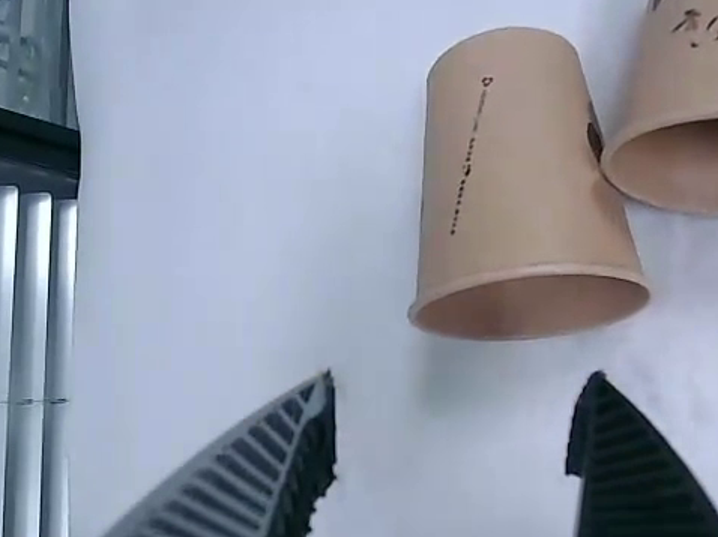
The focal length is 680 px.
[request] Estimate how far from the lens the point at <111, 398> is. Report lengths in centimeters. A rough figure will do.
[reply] The depth is 43 centimeters.
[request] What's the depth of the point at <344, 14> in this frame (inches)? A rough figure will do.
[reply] I'd say 13 inches.
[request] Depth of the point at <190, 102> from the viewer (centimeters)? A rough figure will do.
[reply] Depth: 41 centimeters.
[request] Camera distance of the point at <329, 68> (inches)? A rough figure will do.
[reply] Looks like 13 inches.
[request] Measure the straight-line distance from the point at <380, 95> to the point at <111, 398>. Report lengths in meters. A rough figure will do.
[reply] Looks like 0.26 meters.
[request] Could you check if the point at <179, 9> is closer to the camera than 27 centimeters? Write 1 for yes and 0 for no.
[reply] 0
